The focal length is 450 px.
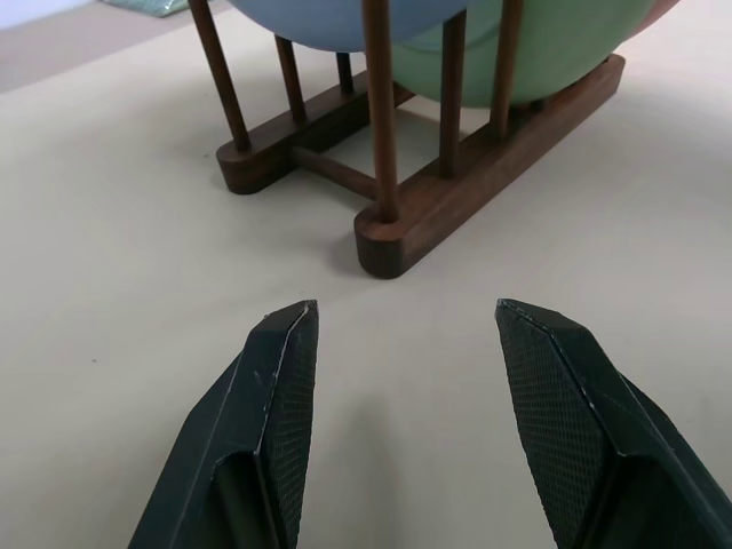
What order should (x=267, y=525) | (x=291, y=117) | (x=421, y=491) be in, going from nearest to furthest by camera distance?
(x=267, y=525)
(x=421, y=491)
(x=291, y=117)

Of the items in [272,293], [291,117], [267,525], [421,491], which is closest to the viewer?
[267,525]

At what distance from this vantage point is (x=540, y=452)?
0.08 m

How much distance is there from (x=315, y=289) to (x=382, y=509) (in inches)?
3.47

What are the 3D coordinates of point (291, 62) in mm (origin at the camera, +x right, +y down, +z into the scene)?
(-37, -107, 224)

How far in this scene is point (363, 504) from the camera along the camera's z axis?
0.370ft

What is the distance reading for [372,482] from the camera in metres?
0.12

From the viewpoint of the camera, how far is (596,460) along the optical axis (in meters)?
0.06

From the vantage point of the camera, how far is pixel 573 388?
0.220 ft

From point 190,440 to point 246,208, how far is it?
0.17 metres

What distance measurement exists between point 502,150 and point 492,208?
0.087ft

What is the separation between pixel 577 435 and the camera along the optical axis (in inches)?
2.61

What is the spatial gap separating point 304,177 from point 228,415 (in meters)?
0.19

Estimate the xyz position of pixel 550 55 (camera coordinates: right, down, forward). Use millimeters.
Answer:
(77, -93, 187)

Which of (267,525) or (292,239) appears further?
(292,239)

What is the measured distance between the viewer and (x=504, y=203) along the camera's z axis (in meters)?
0.21

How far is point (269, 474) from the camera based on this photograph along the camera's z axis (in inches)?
2.40

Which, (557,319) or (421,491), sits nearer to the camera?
(557,319)

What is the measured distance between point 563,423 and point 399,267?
110mm

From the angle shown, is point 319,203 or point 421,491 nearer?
point 421,491

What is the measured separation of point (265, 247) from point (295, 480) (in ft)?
0.45

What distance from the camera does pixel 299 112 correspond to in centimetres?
23.8

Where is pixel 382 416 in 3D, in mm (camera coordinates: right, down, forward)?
(5, 41, 131)
